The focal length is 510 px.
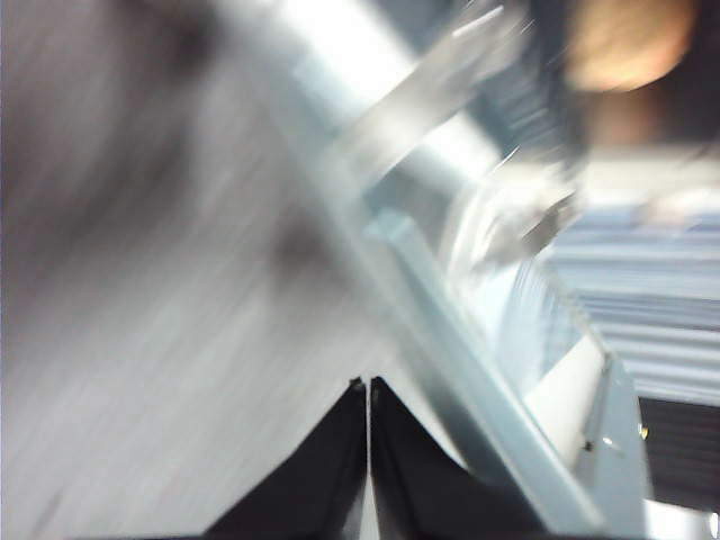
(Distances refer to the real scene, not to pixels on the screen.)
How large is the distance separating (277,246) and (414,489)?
0.151 metres

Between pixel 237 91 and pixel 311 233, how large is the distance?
7.2cm

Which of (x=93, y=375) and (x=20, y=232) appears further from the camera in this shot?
(x=93, y=375)

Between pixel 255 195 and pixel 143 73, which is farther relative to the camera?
pixel 255 195

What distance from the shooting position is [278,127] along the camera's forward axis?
0.205 m

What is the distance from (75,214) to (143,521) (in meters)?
0.101

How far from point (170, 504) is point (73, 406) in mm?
56

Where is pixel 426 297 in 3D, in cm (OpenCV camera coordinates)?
(1.7, 0.8, 14.8)

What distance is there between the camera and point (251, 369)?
0.205 meters

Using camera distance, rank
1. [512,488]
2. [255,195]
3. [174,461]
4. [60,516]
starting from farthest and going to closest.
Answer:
[255,195] > [174,461] > [60,516] > [512,488]

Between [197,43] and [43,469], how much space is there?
13.3 centimetres

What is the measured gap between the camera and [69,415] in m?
0.140

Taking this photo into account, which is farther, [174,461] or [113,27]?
[174,461]

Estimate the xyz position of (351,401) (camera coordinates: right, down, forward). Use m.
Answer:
(-0.003, 0.027, 0.106)

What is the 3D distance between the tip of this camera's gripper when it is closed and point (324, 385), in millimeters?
137

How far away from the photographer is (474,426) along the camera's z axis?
0.385ft

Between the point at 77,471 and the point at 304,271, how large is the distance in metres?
0.116

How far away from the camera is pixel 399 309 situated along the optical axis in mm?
138

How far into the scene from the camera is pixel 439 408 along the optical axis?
0.122 metres

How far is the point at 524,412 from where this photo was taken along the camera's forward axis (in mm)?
137

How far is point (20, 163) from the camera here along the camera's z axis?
122 mm

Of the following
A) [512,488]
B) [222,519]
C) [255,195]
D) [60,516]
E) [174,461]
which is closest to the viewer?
[222,519]

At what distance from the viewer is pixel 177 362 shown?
0.171 metres

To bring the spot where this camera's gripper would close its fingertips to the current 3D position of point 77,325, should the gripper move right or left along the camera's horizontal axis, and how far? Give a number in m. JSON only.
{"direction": "left", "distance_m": 0.080}

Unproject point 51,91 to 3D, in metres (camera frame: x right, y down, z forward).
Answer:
(-0.078, -0.044, 0.126)

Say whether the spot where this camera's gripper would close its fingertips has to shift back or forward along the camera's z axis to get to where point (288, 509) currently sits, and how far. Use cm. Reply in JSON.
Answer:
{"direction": "back", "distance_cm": 5.2}

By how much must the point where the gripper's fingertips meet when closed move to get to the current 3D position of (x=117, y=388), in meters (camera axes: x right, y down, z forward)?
(-0.075, 0.005, 0.029)
